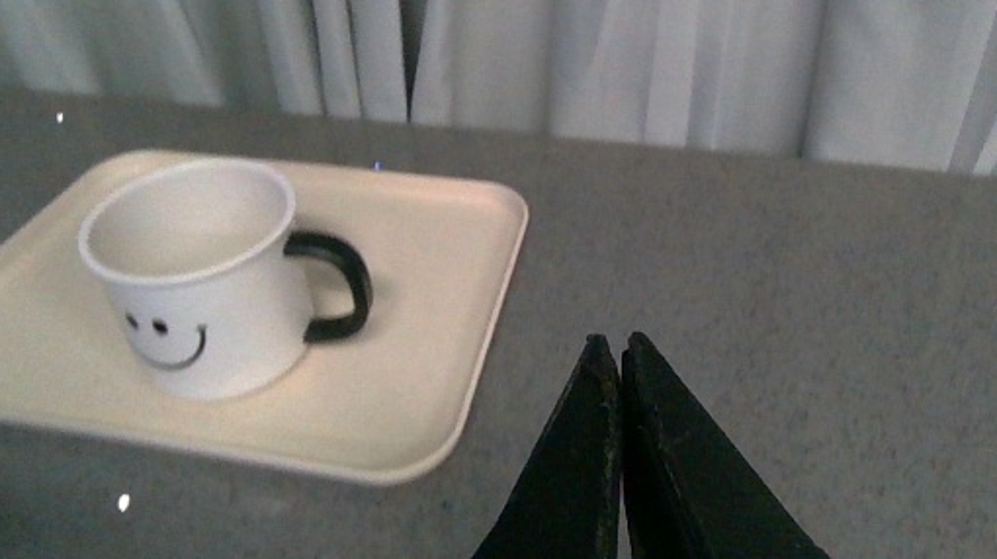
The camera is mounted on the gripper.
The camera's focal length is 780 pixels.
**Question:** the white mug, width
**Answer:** About 8 centimetres

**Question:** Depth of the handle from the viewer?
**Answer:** About 35 centimetres

